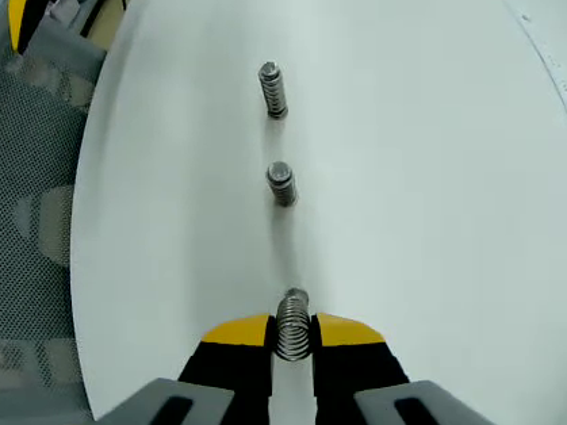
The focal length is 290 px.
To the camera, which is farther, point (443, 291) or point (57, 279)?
point (57, 279)

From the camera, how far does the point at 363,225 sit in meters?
0.20

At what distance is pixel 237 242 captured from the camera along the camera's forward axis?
21.0cm

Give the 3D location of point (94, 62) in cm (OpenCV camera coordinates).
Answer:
(-24.6, -18.1, 26.7)

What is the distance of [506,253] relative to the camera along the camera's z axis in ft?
0.62

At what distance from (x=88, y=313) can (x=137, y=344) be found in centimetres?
5.9

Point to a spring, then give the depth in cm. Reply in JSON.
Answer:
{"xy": [291, 329], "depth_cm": 10.6}

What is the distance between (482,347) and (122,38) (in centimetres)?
50.8

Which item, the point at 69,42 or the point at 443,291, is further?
the point at 69,42

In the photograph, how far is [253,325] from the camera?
0.323 ft

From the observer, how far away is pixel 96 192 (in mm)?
229

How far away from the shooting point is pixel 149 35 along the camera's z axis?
265 millimetres

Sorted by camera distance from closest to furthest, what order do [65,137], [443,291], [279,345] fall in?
1. [279,345]
2. [443,291]
3. [65,137]

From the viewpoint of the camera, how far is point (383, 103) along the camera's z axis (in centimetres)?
22.3

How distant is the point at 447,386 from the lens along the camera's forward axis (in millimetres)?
173

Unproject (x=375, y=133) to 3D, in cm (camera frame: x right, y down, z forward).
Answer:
(7.5, -6.4, 21.8)

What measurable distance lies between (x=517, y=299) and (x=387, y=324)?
0.13 m

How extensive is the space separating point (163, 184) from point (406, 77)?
239 mm
